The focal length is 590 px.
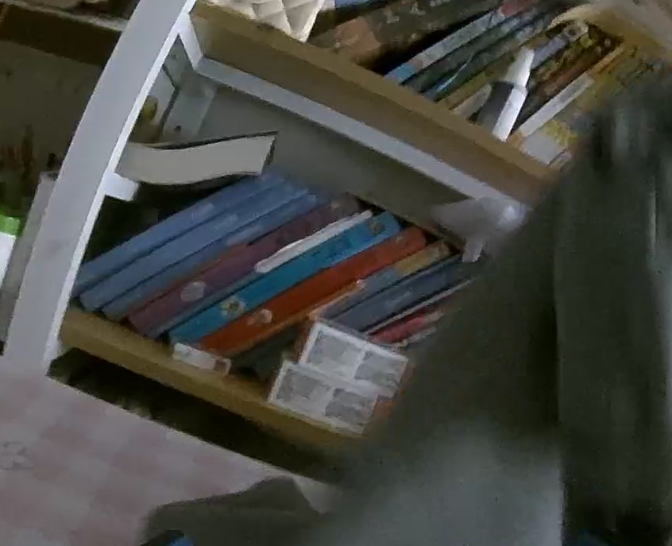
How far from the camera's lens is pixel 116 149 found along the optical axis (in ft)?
1.476

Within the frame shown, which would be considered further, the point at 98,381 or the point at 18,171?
the point at 18,171

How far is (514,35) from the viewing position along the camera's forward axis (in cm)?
57.4

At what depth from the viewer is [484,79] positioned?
1.864ft

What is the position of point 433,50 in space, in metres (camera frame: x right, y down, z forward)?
(0.093, -0.230, 0.568)

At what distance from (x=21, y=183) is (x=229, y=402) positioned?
1.223ft

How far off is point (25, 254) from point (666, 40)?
68.9cm

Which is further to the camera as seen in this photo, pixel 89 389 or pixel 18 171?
pixel 18 171

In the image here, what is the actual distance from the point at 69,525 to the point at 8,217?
351 mm

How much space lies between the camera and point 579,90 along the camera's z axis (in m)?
0.586

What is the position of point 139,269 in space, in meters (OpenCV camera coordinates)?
(-0.185, -0.009, 0.538)

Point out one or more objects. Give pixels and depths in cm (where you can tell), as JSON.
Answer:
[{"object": "crowded bookshelf", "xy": [308, 288], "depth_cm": 56.0}, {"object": "grey garment", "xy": [650, 319]}]

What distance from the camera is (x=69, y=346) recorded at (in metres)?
0.501

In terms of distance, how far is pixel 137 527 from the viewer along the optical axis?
291 millimetres

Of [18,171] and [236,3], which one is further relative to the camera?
[18,171]

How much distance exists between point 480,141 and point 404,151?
11.5cm

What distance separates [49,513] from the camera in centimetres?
26.5

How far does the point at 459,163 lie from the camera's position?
589mm
